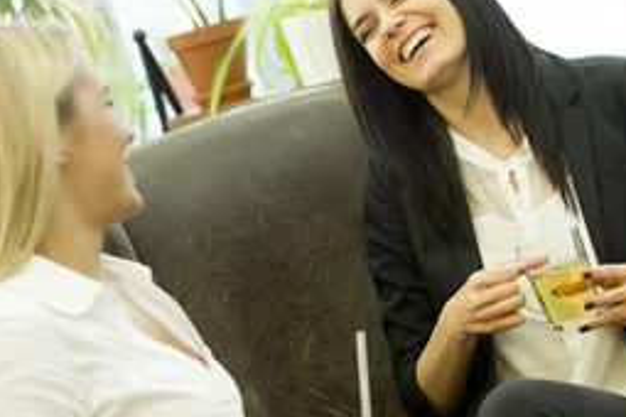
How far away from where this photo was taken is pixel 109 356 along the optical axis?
183 centimetres

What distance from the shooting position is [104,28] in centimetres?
398

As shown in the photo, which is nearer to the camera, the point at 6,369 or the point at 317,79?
the point at 6,369

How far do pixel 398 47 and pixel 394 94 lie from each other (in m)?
0.14

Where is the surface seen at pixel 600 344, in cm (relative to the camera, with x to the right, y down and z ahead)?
(42, 20, 245)

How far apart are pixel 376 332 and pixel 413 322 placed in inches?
7.4

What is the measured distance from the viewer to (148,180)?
2739 millimetres

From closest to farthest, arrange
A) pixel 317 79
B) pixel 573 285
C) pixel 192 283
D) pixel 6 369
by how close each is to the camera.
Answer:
pixel 6 369
pixel 573 285
pixel 192 283
pixel 317 79

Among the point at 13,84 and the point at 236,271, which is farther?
the point at 236,271

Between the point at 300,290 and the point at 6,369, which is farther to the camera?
the point at 300,290

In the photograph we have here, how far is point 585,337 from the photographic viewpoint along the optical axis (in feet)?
8.04

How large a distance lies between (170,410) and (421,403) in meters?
0.74

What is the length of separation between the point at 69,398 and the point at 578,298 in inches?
30.9

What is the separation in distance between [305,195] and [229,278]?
7.4 inches

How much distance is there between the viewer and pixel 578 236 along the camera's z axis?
2.25 metres

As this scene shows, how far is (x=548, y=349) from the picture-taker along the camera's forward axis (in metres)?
2.48

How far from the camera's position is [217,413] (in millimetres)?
1881

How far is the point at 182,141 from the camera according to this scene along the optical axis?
280cm

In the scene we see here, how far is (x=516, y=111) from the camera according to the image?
8.31 ft

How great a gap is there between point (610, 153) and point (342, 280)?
500 mm

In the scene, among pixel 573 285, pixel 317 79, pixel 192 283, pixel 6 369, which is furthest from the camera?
pixel 317 79

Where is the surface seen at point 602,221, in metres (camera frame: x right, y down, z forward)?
(0.43, 0.02, 2.50)

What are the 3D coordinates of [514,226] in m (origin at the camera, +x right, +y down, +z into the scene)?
(0.30, 0.03, 2.52)
